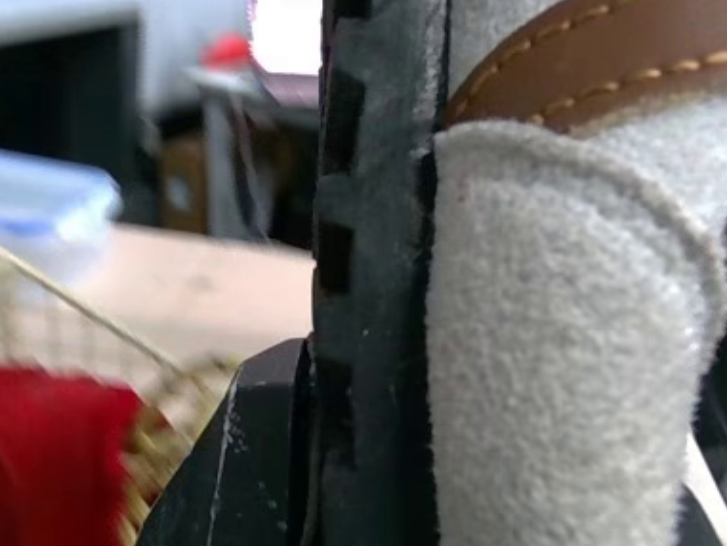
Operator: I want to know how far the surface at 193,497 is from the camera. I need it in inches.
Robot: approximately 2.5 inches
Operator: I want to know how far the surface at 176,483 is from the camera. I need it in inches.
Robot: approximately 2.6 inches
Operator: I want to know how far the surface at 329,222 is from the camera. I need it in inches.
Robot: approximately 2.4 inches
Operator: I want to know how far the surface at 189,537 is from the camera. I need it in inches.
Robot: approximately 2.4 inches
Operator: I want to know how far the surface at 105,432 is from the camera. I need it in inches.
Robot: approximately 6.2 inches
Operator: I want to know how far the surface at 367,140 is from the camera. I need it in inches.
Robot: approximately 2.4 inches
